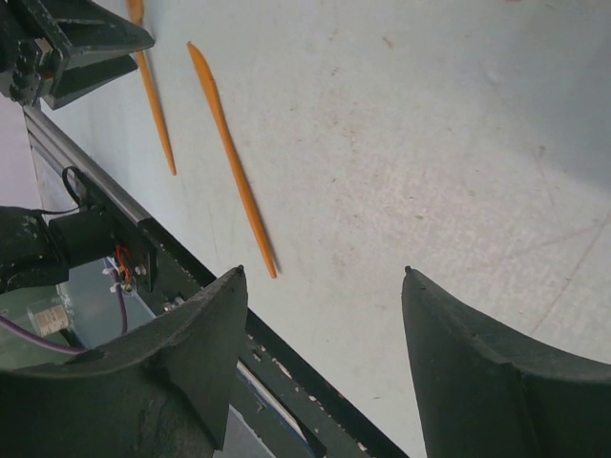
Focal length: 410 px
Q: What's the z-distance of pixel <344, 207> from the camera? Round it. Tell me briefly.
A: The camera is separated from pixel <344, 207> by 25 cm.
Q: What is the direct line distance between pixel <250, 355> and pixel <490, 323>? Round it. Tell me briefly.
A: The real-world distance between pixel <250, 355> and pixel <490, 323> is approximately 33 cm.
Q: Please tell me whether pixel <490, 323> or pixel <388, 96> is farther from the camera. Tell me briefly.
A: Of pixel <490, 323> and pixel <388, 96>, the more remote from the camera is pixel <388, 96>.
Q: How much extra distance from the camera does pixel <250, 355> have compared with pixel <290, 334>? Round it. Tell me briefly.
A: Measured from the camera, pixel <250, 355> sits behind pixel <290, 334> by 5 cm.
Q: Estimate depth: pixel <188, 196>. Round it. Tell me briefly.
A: The camera sees pixel <188, 196> at a depth of 39 cm.
